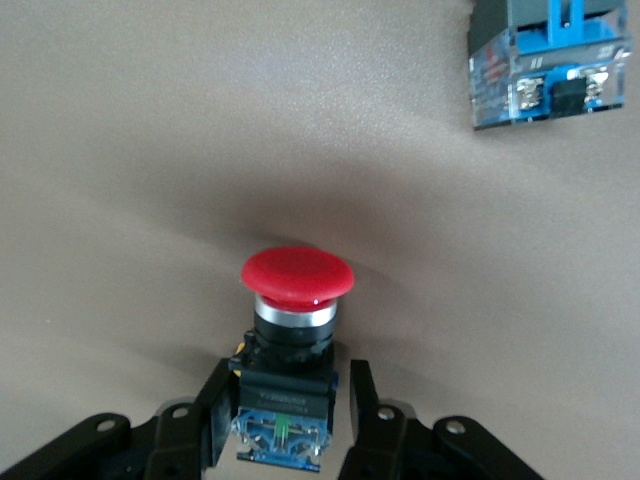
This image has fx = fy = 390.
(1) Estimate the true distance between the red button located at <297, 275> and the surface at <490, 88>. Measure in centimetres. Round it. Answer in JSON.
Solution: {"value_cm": 8}
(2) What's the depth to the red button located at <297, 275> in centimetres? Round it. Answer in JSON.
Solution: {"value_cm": 13}
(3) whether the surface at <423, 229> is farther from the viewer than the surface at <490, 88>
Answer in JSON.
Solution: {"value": true}
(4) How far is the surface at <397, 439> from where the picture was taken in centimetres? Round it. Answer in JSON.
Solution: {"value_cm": 10}
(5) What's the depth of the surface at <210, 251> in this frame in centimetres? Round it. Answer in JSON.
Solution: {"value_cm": 16}
